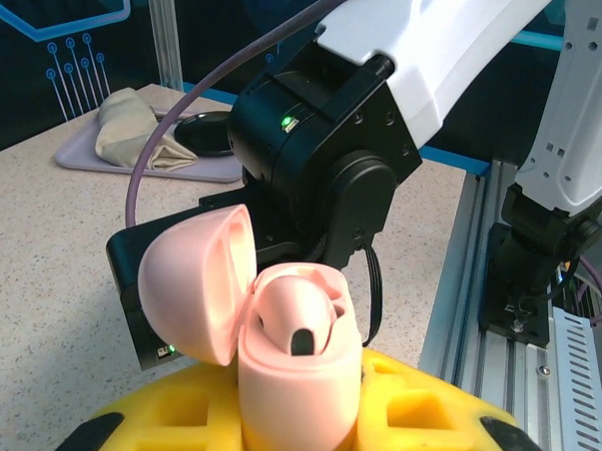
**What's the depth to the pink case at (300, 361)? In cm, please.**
The depth is 5.9 centimetres.

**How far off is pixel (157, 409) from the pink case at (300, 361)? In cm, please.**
2.7 centimetres

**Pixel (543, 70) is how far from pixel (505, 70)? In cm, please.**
They're about 5.4 centimetres apart.

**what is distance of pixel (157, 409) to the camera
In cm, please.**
Roughly 6.5 centimetres.

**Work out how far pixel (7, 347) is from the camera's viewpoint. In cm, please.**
Around 36.4 centimetres.

